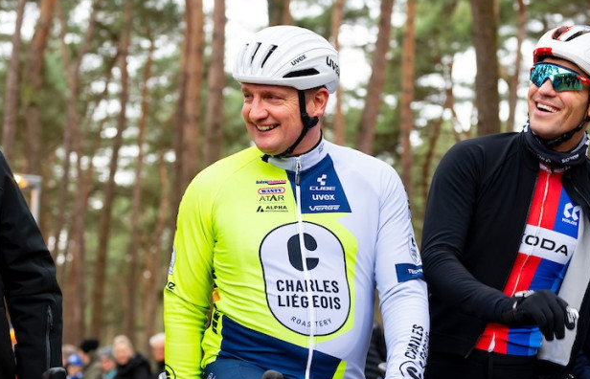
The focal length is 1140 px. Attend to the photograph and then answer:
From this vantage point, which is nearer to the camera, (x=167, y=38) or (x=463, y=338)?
(x=463, y=338)

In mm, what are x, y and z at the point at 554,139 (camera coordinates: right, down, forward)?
(1011, -196, 4496)

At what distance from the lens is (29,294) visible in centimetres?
477

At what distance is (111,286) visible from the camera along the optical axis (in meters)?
69.6

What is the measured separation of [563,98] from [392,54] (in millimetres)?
30262

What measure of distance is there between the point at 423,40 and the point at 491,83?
1958 centimetres

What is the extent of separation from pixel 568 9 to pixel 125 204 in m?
30.5

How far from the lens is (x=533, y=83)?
4672 mm

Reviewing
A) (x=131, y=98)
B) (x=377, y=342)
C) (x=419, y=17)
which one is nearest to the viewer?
(x=377, y=342)

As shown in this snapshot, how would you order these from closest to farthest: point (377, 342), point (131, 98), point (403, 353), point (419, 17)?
point (403, 353) → point (377, 342) → point (419, 17) → point (131, 98)

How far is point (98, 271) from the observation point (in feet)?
129

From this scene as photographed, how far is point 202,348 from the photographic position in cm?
414

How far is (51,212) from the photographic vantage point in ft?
156

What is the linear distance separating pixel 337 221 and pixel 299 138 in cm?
34

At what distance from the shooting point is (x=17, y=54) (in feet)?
85.0

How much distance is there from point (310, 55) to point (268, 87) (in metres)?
0.19

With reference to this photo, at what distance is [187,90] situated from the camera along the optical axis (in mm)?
26392

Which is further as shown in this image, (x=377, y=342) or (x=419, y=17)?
(x=419, y=17)

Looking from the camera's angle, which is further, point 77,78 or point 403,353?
point 77,78

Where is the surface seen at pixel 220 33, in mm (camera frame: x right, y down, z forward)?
(-1508, -3159, 23177)

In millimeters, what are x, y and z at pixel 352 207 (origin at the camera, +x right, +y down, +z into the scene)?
(208, 64, 4111)

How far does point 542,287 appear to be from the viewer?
4439 millimetres

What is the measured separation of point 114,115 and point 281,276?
3936 cm
